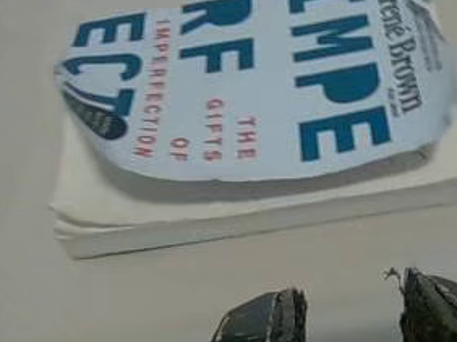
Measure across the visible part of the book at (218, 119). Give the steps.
Actual size ≈ 19.7 cm
Endpoints: (61, 148), (454, 77)
Size in the image = √((454 − 61)² + (148 − 77)²) = 399 px
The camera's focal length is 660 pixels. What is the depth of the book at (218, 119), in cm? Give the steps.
Distance = focal length × actual size ÷ size in the image = 660 × 19.7 ÷ 399 = 32.6 cm
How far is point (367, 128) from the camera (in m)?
0.30
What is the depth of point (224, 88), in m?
0.32
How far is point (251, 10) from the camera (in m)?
0.34
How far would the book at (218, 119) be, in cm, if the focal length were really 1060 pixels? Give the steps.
Distance = focal length × actual size ÷ size in the image = 1060 × 19.7 ÷ 399 = 52.3 cm
